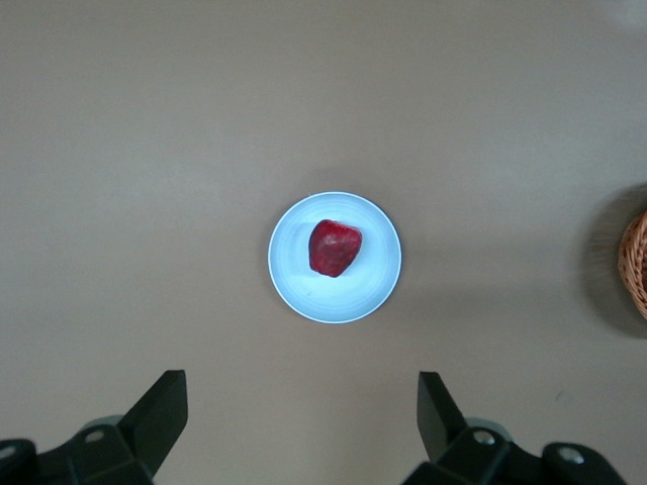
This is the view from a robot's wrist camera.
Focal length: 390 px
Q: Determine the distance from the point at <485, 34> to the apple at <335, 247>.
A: 39.1 centimetres
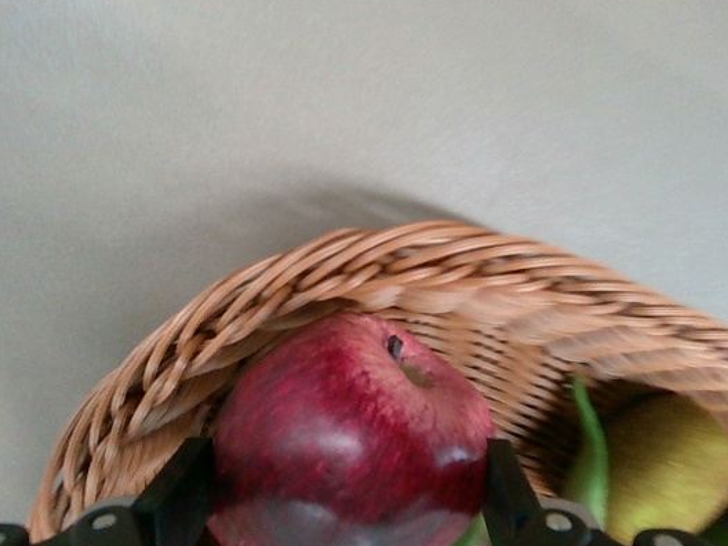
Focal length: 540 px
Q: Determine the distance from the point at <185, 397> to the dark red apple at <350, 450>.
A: 7.3 centimetres
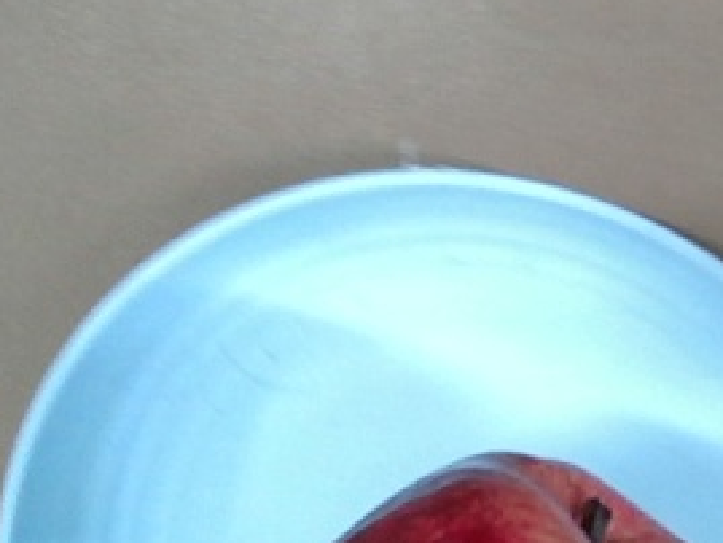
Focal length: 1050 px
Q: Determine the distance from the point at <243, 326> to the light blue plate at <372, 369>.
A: 2.8 centimetres
